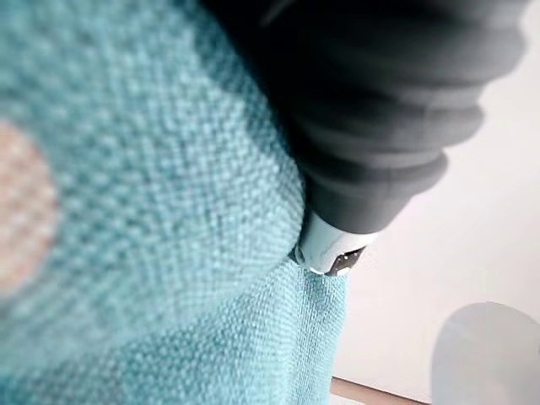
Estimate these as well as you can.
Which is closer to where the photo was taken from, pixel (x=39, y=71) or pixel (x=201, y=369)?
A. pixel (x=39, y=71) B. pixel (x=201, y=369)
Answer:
A
